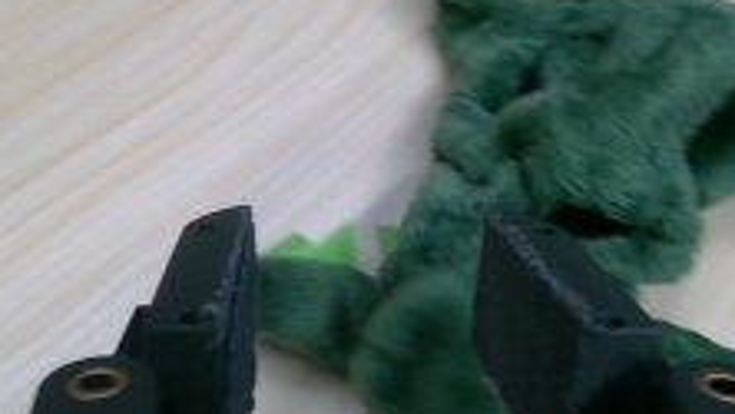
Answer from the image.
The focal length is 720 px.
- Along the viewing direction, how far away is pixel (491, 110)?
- Around 0.271 m
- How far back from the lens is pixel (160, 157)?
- Around 0.272 m
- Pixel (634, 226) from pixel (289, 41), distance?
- Around 0.162 m
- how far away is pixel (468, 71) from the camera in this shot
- Around 0.283 m
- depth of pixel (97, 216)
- Around 0.255 m
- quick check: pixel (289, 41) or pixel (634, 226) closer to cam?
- Pixel (634, 226)
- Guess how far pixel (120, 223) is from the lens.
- Around 0.254 m
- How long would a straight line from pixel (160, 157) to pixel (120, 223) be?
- Around 0.032 m
